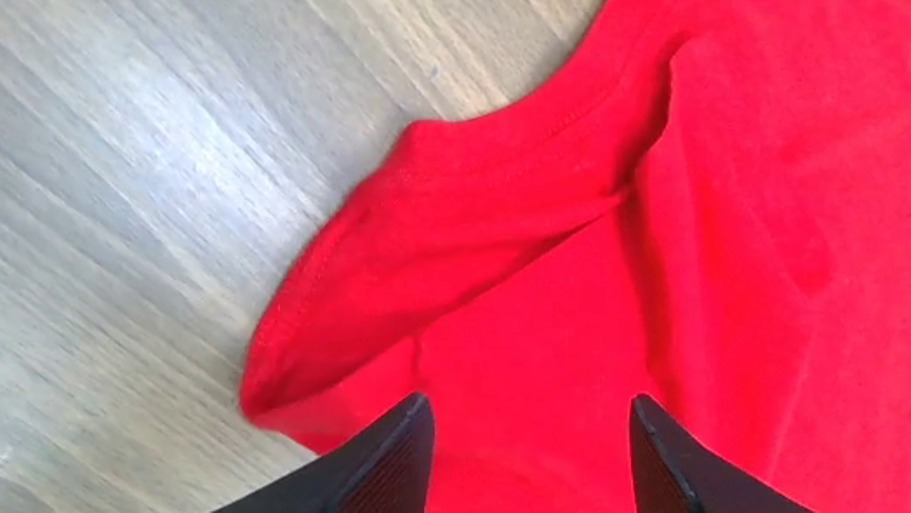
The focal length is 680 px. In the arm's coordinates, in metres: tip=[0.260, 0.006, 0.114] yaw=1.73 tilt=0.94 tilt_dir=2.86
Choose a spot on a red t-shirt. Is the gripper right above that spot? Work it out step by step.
Red t-shirt: pixel (750, 218)
Spot straight below the gripper: (393, 367)
Offset right in the picture: about 0.159 m
Offset up in the picture: about 0.058 m
Picture right, in the arm's axes = (cos(yaw), sin(yaw)) = (cos(1.73), sin(1.73)) = (-0.159, 0.987)
Picture up, in the arm's axes = (-sin(yaw), cos(yaw)) = (-0.987, -0.159)
Move = offset right * picture right + offset up * picture up = 0.159 * (-0.159, 0.987) + 0.058 * (-0.987, -0.159) = (-0.083, 0.148) m
New position = tip + move = (0.260, 0.006) + (-0.083, 0.148) = (0.177, 0.154) m
Distance to move = sqrt((-0.083)^2 + 0.148^2) = 0.170 m
Lined up (within 0.02 m)? 0.170 >= 0.02, so no
